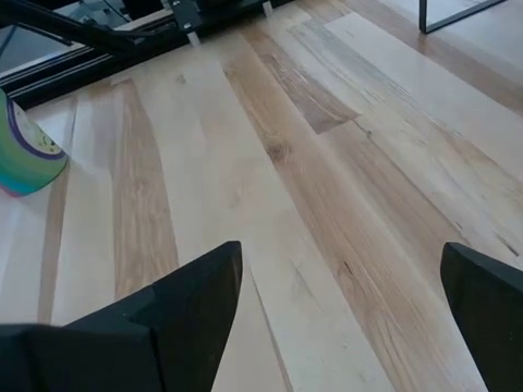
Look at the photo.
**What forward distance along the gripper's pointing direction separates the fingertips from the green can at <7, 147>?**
about 19.9 cm

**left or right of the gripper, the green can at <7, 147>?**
left

